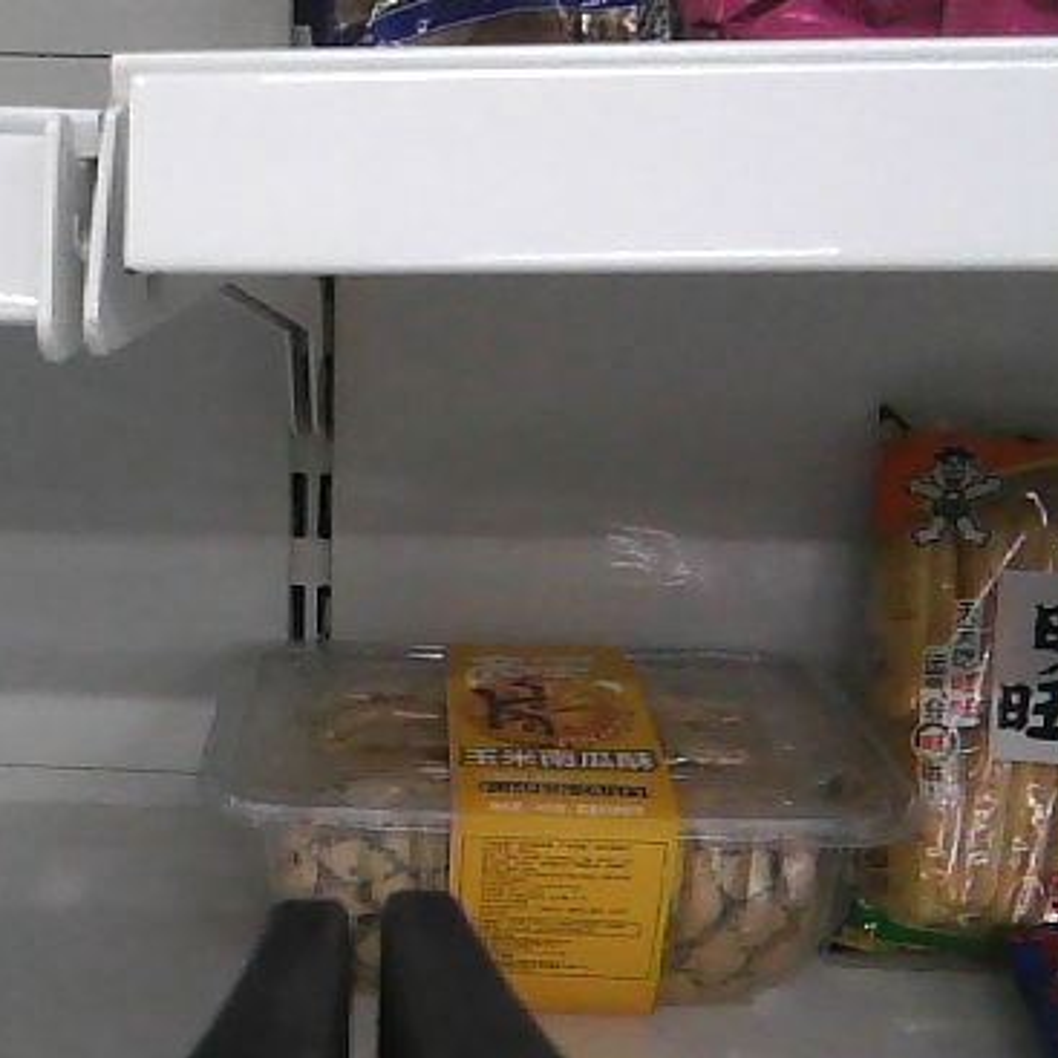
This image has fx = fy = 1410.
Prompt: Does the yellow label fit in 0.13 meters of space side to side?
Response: Yes.

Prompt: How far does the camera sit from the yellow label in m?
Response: Approx. 0.452 meters.

